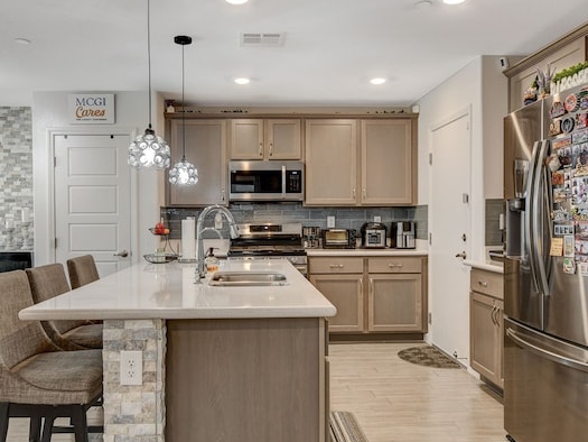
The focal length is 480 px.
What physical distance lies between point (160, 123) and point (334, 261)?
227 cm

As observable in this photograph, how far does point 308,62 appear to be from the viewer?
12.8ft

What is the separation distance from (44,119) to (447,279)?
416cm

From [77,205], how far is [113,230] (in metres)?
0.44

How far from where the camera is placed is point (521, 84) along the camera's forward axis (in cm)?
376

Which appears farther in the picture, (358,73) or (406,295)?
(406,295)

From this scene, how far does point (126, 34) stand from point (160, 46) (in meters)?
0.29

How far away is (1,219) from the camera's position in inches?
207

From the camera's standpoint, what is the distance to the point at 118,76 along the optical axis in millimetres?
4209

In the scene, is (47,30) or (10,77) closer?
(47,30)

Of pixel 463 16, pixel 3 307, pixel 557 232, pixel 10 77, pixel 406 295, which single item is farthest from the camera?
pixel 406 295

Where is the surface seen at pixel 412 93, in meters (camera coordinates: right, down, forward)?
(1.21, -1.30, 4.99)

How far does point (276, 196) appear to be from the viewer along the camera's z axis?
203 inches

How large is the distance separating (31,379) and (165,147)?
5.04 ft

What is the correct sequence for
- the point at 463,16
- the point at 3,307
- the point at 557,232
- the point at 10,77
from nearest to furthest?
the point at 3,307 < the point at 557,232 < the point at 463,16 < the point at 10,77

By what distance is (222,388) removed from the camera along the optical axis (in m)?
1.84

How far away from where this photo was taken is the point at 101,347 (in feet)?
7.81

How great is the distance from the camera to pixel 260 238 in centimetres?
531

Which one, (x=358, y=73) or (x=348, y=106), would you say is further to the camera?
(x=348, y=106)

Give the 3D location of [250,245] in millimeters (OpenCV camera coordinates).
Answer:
(-480, 264, 5234)

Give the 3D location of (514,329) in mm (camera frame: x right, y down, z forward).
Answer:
(1178, 579, 2633)

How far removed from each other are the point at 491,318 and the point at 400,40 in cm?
205

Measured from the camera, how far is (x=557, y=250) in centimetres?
223
